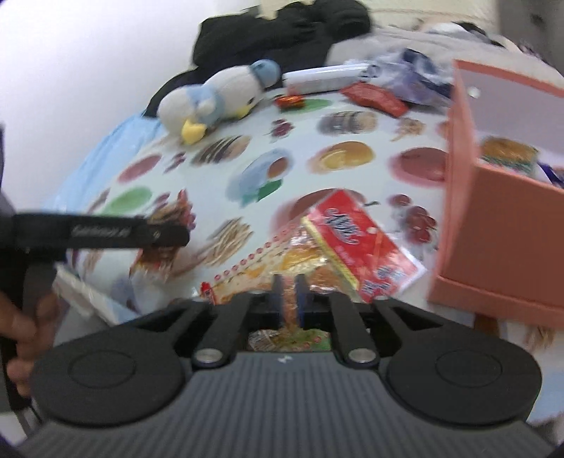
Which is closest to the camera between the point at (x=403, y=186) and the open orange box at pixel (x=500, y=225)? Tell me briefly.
Going with the open orange box at pixel (x=500, y=225).

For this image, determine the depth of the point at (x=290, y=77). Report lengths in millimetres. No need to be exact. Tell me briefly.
It's about 518 mm away.

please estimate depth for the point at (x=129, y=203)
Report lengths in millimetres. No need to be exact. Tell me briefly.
It's roughly 361 mm from the lens.

